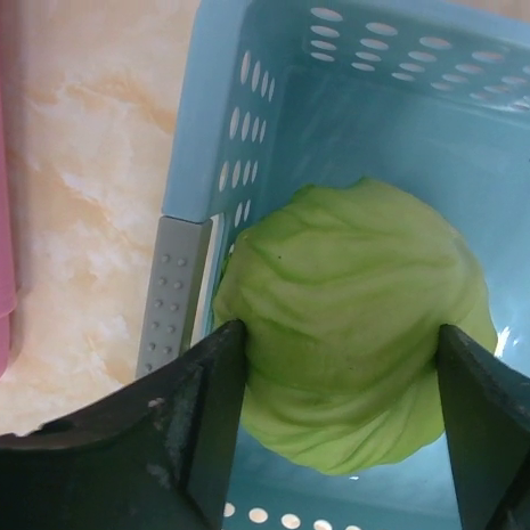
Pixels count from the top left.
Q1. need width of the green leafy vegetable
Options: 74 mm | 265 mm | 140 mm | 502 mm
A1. 74 mm

